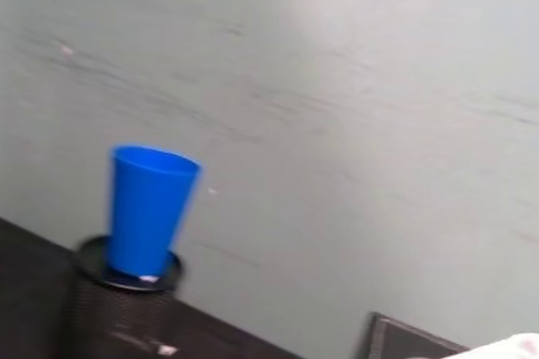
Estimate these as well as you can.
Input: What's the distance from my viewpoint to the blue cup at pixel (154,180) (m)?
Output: I'd say 0.32 meters.
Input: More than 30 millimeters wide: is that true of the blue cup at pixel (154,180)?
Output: Yes
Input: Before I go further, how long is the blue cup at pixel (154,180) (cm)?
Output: It measures roughly 10 centimeters.
